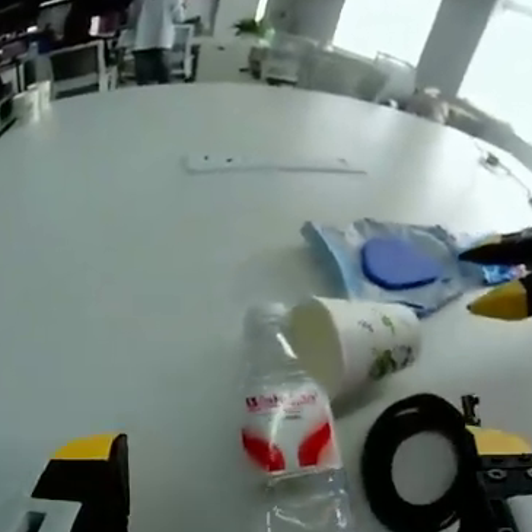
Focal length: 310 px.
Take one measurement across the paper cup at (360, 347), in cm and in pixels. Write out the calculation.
True span ≈ 5.5 cm
Edge pixels: (341, 301), (375, 380)
Span in the image = √((375 − 341)² + (380 − 301)²) = 86 px
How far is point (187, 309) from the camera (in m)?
0.240
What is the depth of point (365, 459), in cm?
18.4
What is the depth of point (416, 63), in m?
2.109
